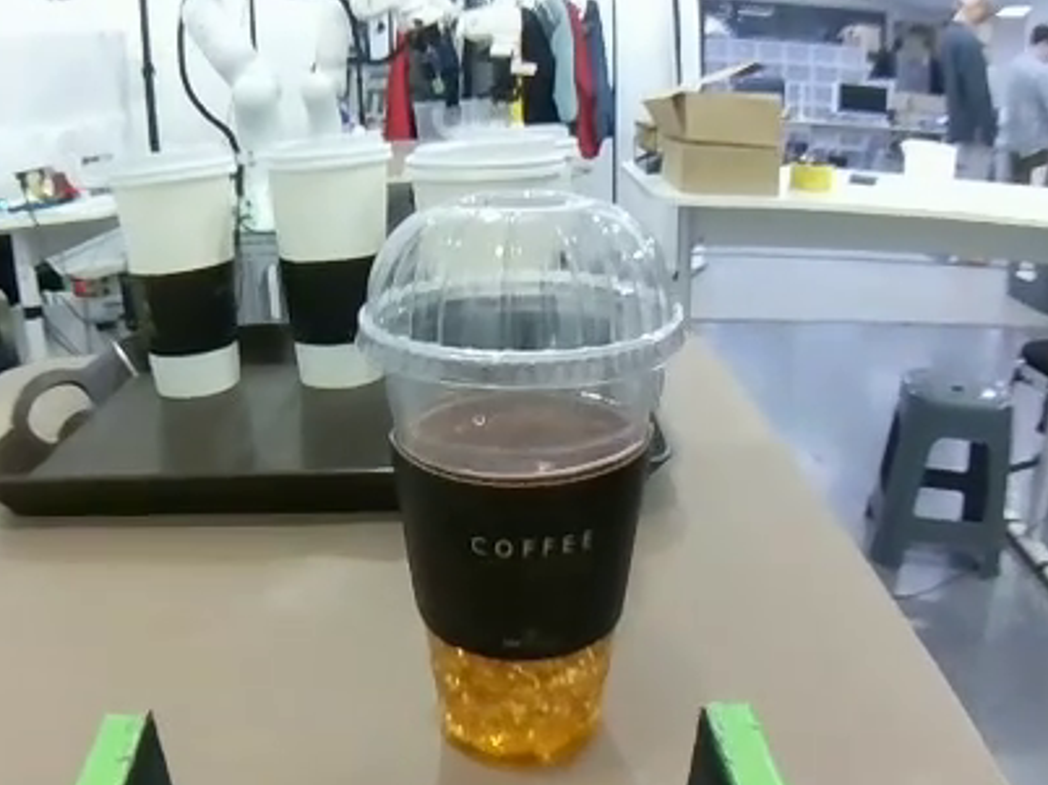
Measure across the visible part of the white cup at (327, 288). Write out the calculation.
Physical size ≈ 17.1 cm
Opposite edges: (327, 136), (327, 387)
Size in pixels = 387 - 136 = 251 px
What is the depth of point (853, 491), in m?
2.466
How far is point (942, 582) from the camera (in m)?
1.947
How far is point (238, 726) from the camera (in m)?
0.328
